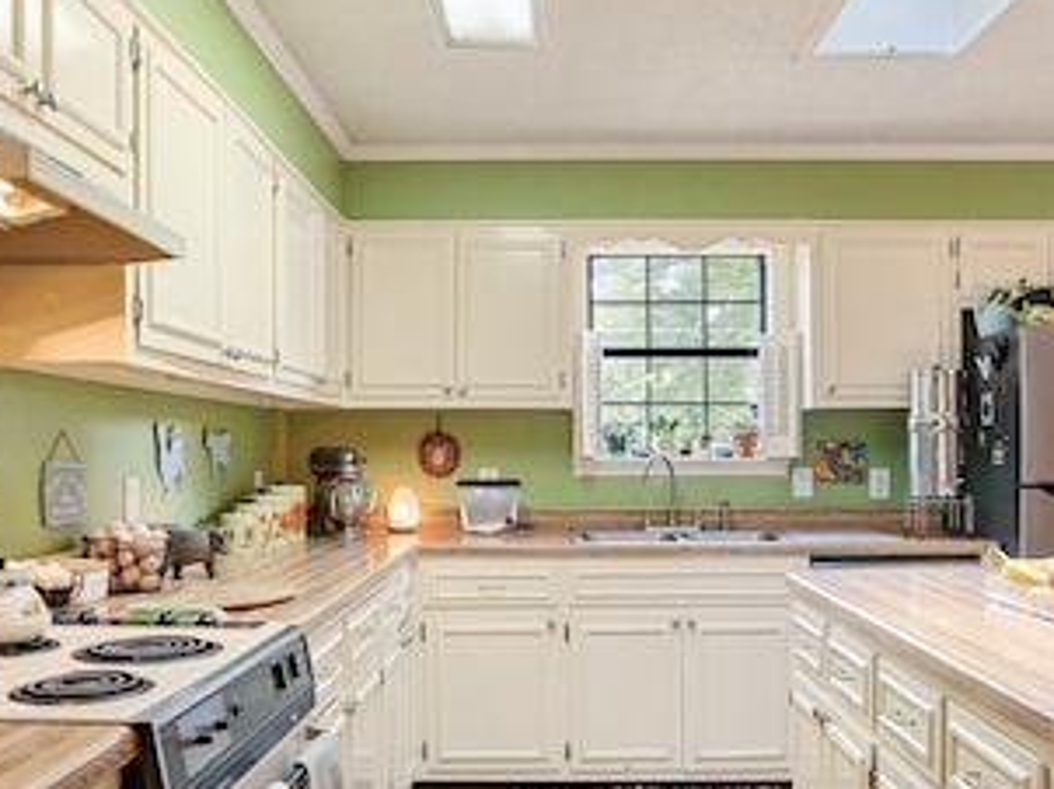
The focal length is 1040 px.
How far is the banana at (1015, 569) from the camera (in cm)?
217.4
